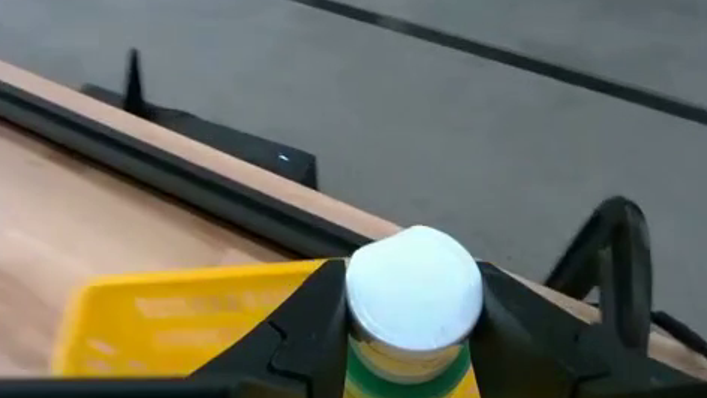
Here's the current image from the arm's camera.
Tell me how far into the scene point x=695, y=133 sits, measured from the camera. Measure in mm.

~1491 mm

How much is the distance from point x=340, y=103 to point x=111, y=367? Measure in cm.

~141.6 cm

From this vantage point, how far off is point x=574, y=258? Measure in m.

~0.276 m

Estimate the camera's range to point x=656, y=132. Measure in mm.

~1494 mm

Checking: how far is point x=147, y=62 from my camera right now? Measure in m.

~1.664 m

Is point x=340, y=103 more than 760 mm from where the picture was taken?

yes

